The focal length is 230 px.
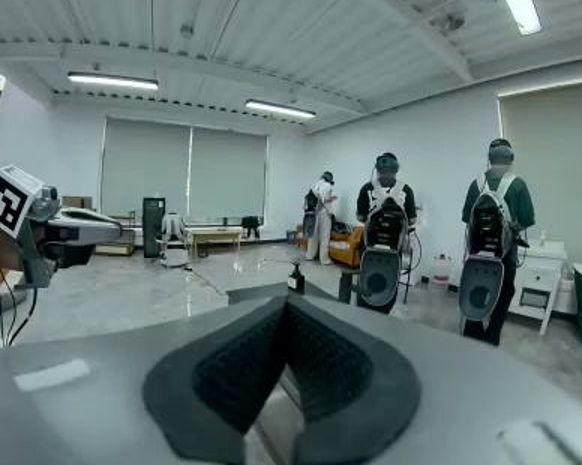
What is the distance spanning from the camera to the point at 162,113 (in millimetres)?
3918

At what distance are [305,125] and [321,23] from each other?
12.735 feet

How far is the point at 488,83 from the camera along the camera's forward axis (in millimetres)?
2004

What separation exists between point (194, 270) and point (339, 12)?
3.91m

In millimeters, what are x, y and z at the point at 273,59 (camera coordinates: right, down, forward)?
(-214, -2143, 2303)

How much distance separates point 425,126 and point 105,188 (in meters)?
5.97

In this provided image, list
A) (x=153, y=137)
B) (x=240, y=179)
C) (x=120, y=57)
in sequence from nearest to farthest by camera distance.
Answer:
1. (x=120, y=57)
2. (x=153, y=137)
3. (x=240, y=179)

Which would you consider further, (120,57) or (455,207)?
(455,207)

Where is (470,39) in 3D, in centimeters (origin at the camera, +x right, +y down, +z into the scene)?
(196.0, -192.5, 148.4)

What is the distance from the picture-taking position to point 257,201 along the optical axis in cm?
537.6

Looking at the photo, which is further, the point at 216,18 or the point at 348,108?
the point at 348,108

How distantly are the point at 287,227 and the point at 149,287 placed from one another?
11.782ft

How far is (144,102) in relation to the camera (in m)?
3.62

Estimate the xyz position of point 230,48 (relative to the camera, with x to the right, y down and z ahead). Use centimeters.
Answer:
(-72.4, -211.8, 205.4)

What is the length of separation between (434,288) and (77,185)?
252.66 inches

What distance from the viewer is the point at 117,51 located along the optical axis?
1.75 metres

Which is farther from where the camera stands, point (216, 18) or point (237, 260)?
point (237, 260)

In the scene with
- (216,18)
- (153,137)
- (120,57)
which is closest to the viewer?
(216,18)

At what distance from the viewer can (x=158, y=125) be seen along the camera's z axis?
4.01 meters

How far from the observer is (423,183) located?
10.249 ft

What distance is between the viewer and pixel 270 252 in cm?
486.7

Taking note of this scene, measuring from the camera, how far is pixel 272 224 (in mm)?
5569

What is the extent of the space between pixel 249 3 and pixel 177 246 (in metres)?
4.03
